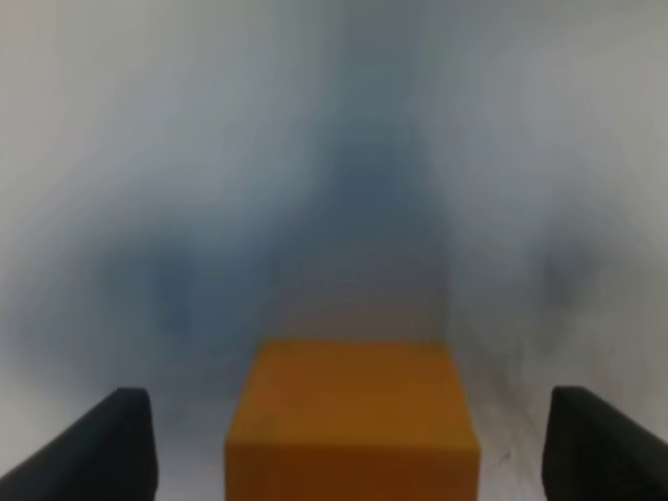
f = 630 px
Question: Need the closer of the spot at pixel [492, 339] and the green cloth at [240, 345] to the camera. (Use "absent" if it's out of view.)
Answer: absent

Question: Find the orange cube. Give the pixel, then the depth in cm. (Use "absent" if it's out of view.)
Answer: [354, 419], 10.9cm

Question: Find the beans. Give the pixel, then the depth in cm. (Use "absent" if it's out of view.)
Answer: absent

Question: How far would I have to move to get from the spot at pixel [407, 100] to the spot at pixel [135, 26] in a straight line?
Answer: In the real scene, the spot at pixel [407, 100] and the spot at pixel [135, 26] are separated by 5.6cm, point to point.

